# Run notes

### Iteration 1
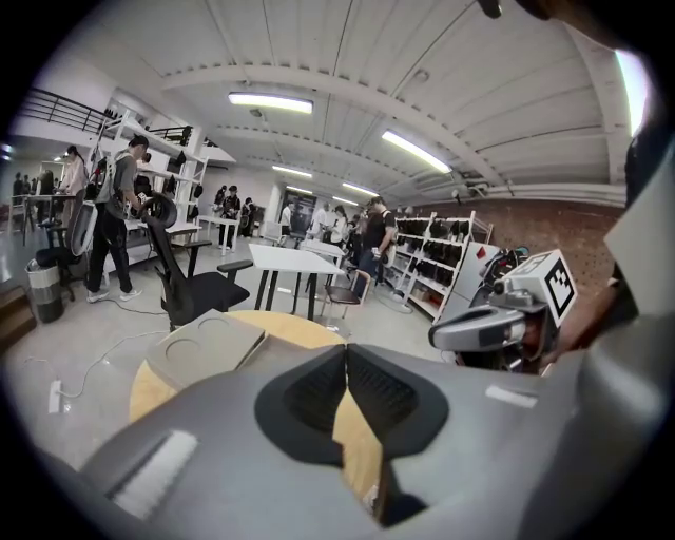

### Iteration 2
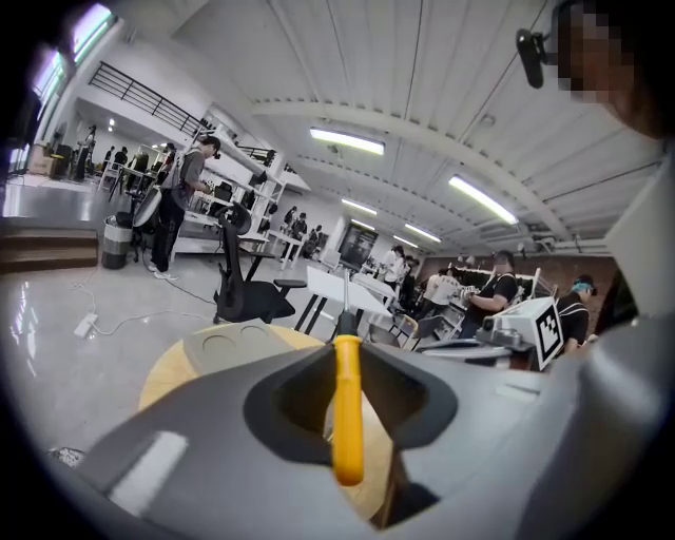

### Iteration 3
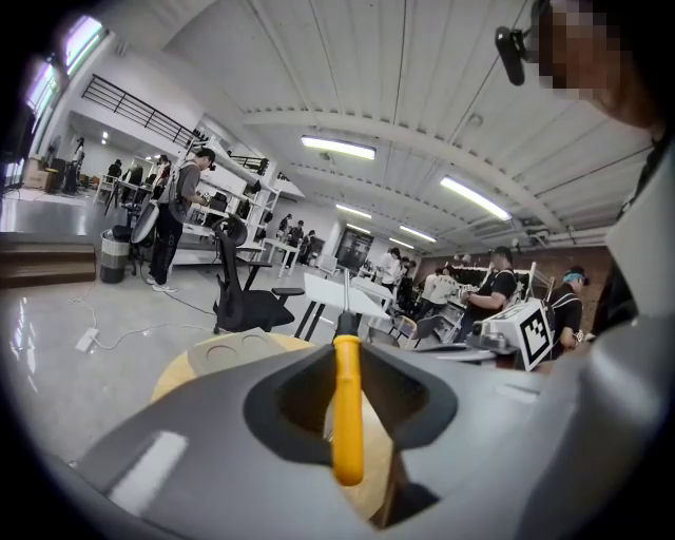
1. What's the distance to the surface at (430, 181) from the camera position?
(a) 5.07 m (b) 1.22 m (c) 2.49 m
c
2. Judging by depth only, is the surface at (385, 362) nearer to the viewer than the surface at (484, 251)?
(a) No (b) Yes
b
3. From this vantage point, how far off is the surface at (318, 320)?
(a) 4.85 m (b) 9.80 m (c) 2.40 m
c
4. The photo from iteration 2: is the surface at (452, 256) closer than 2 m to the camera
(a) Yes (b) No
b
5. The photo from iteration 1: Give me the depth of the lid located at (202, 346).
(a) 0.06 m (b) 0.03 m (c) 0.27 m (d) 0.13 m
c
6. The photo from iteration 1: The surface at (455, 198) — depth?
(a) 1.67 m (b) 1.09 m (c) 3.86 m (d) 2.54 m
d
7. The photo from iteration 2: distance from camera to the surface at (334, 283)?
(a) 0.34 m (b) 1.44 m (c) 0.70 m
b
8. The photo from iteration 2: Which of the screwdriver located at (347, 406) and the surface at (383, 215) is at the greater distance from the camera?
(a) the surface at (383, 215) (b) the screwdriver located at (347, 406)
a
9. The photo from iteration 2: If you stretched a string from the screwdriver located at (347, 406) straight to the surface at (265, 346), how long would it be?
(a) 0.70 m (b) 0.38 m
b
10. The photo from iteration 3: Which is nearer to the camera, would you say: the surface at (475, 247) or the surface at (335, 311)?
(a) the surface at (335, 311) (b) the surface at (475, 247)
a
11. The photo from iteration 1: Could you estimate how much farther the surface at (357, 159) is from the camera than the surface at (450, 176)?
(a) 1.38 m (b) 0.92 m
b
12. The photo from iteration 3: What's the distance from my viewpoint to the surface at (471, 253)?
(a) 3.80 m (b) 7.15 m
a
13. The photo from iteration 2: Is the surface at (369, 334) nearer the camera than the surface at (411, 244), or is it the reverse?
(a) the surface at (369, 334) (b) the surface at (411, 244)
a
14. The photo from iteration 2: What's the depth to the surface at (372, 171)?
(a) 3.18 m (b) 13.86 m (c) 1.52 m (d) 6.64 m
a
